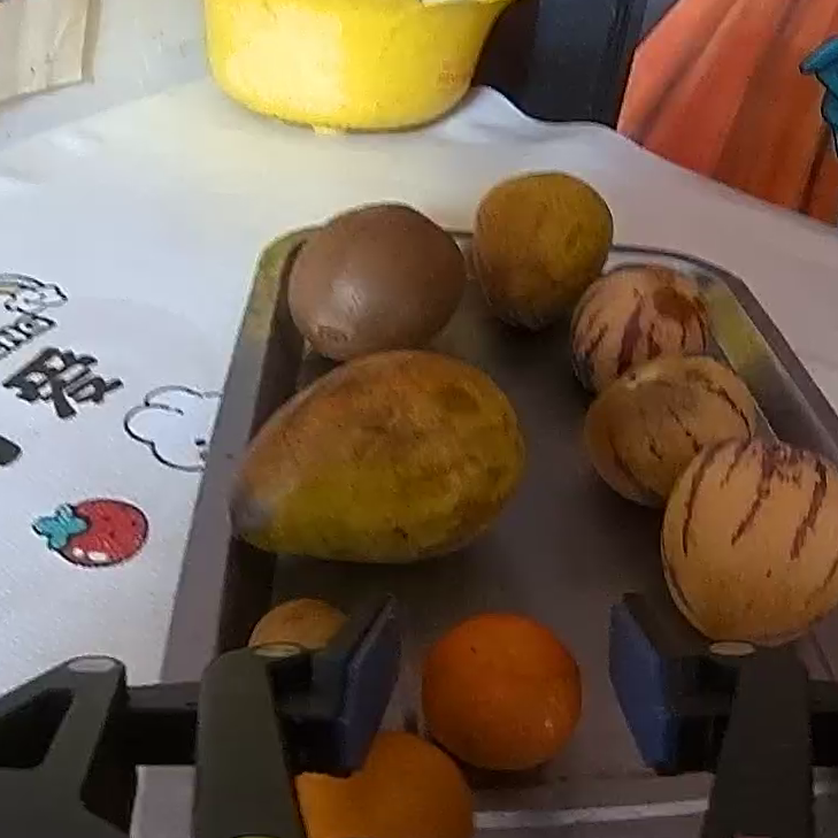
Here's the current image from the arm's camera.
[request] Which side edge of the image, left or right, would the metal tray at pixel (568, 545) reach if pushed sideways along the longest route out?
[reply] Left
[request] Which way should the wrist camera pan, right or left, to push the metal tray at pixel (568, 545) out of the image soonest?
[reply] Left
